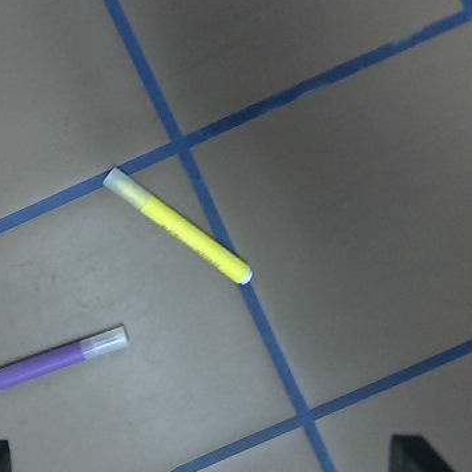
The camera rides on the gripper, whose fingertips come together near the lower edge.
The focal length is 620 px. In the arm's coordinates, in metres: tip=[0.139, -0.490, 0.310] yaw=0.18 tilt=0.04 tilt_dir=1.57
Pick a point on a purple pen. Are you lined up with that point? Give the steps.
Purple pen: pixel (89, 347)
Going straight down, the gripper lands at: (164, 274)
Gap right in the picture ≈ -0.060 m
Gap up in the picture ≈ -0.055 m
Picture right, in the arm's axes = (cos(yaw), sin(yaw)) = (cos(0.18), sin(0.18)) = (0.984, 0.179)
Picture up, in the arm's axes = (-sin(yaw), cos(yaw)) = (-0.179, 0.984)
Move = gap right · picture right + gap up · picture up = -0.060 · (0.984, 0.179) + (-0.055) · (-0.179, 0.984) = (-0.049, -0.065) m
New position = tip + move = (0.139, -0.490) + (-0.049, -0.065) = (0.090, -0.555) m
Length of the move = √((-0.049)² + (-0.065)²) = 0.081 m
Lined up (within 0.02 m)? 0.081 ≥ 0.02, so no
